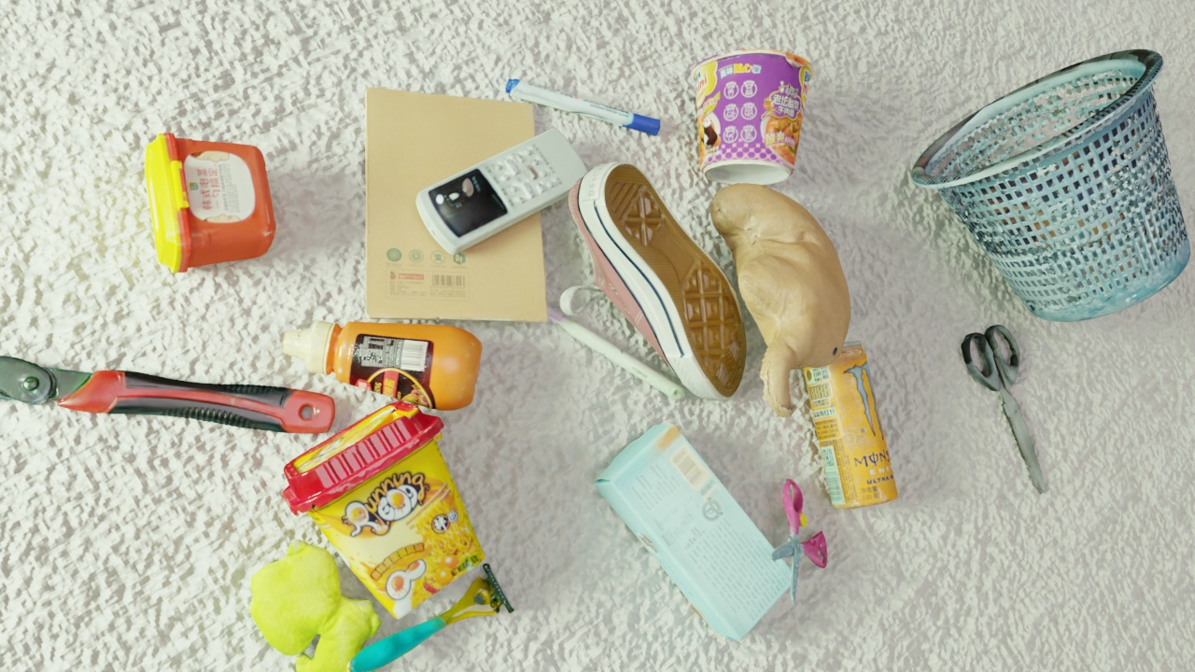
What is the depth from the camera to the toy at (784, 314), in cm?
72.9
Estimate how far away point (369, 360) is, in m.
0.630
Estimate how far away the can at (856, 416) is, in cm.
77.8
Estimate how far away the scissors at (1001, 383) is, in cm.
86.6
